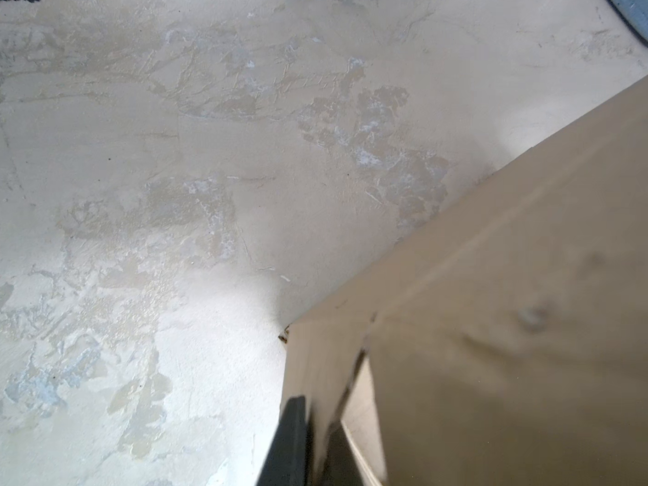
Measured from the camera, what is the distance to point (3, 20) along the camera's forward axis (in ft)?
0.859

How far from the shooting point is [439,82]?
34.7 cm

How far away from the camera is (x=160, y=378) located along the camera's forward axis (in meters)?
0.245

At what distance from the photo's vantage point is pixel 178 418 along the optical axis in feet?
0.798

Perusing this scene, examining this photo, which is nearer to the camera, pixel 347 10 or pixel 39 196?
pixel 39 196

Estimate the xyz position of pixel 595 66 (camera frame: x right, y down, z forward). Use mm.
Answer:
(338, -207, 400)

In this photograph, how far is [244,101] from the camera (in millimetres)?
296

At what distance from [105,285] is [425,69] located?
14.81 inches

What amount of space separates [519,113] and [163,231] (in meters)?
0.400

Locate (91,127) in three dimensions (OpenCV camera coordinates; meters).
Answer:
(-0.209, -0.097, 0.263)

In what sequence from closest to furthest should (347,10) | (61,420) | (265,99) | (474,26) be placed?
1. (61,420)
2. (265,99)
3. (347,10)
4. (474,26)

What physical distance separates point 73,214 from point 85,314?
0.080 meters

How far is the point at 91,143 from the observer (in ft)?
0.857

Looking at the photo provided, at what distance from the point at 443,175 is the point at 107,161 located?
323 mm

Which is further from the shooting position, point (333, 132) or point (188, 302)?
point (333, 132)

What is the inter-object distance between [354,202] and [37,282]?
0.905 ft

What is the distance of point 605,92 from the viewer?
1.298 ft

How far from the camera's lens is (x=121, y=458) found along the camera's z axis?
23.1cm

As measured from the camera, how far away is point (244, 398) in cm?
25.6

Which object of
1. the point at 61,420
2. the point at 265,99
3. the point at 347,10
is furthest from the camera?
the point at 347,10

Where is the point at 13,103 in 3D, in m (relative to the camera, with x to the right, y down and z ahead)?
(-0.272, -0.114, 0.253)

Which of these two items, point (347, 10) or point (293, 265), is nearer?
point (293, 265)

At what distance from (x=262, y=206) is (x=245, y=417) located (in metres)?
0.169
